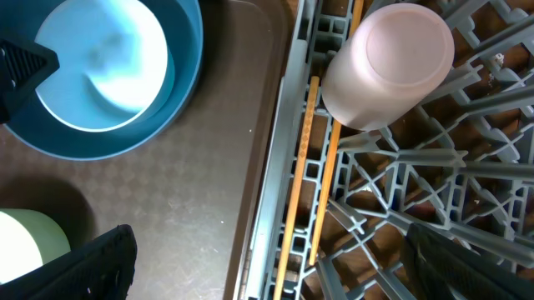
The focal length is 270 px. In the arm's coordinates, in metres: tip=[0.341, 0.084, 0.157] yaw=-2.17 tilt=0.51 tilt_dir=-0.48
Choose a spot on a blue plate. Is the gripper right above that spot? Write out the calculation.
Blue plate: at (65, 142)
Spot straight below the gripper: (272, 215)
Error right in the picture ≈ -0.188 m
Error up in the picture ≈ 0.050 m
Picture right, in the arm's axes = (cos(yaw), sin(yaw)) = (cos(-2.17), sin(-2.17)) = (-0.564, -0.826)
Picture up, in the arm's axes = (-sin(yaw), cos(yaw)) = (0.826, -0.564)
Move = error right × picture right + error up × picture up = -0.188 × (-0.564, -0.826) + 0.050 × (0.826, -0.564) = (0.147, 0.127) m
Target = tip + move = (0.341, 0.084) + (0.147, 0.127) = (0.488, 0.211) m
Length of the move = √(0.147² + 0.127²) = 0.194 m
Lined up (within 0.02 m)? 0.194 ≥ 0.02, so no
